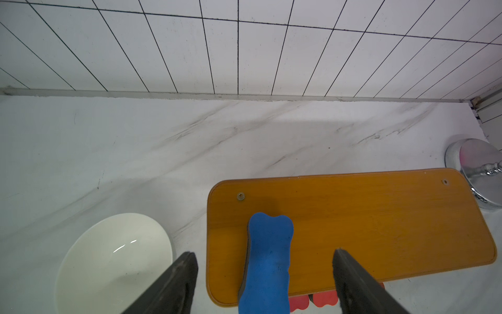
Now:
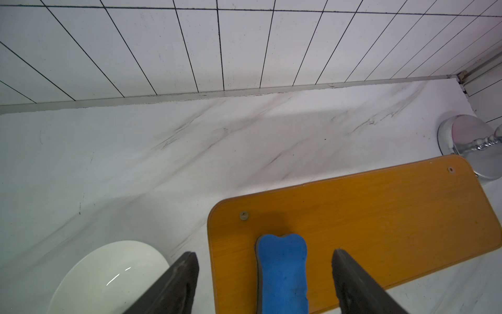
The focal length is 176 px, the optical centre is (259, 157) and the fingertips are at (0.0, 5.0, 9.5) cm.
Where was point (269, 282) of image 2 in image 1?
[256, 253]
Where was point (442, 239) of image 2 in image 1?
[430, 246]
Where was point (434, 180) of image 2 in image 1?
[427, 189]
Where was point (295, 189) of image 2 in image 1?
[290, 180]
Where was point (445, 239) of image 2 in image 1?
[434, 246]
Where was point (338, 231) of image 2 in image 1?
[327, 223]
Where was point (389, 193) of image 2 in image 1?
[380, 195]
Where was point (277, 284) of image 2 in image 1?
[262, 256]
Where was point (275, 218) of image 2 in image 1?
[269, 203]
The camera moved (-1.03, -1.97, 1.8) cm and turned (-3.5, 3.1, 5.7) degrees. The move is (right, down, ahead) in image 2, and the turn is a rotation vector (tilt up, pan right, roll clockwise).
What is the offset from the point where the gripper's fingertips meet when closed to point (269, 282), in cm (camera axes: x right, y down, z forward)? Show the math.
Same point in image 1: (256, 253)
Lens distortion: small
With the camera's turn undone = (256, 253) rotated by (3.5, -3.1, -5.7) degrees = (255, 240)
Disparity in y = 240 - 282 = -42 px
Pixels from centre = 240 - 157 = 83 px
Depth = (focal length · move down - pixels from centre · move ahead) / disparity = (176 · (-1.97) - 83 · 1.8) / (-42) = (-346.72 - 149.4) / (-42) = -496.12 / (-42) = 11.8 cm
Right of the camera ≈ 0.7 cm
Down from the camera ≈ 7.8 cm
Offset = (right, down, depth) - fingertips = (0.7, 7.8, 11.8) - (0.0, 5.0, 9.5) = (0.7, 2.8, 2.3) cm
Between the fingers? no
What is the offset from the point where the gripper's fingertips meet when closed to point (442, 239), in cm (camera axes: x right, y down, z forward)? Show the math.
Same point in image 1: (430, 246)
Lens distortion: small
With the camera's turn undone = (430, 246) rotated by (3.5, -3.1, -5.7) degrees = (415, 213)
Disparity in x = 415 - 442 = -27 px
Pixels from centre = 415 - 259 = 156 px
Depth = (focal length · move right - pixels from centre · move ahead) / disparity = (176 · (-1.03) - 156 · 1.8) / (-27) = (-181.28 - 280.8) / (-27) = -462.08 / (-27) = 17.1 cm
Right of the camera ≈ 17.8 cm
Down from the camera ≈ 7.5 cm
Offset = (right, down, depth) - fingertips = (17.8, 7.5, 17.1) - (0.0, 5.0, 9.5) = (17.8, 2.5, 7.6) cm
Between the fingers? no
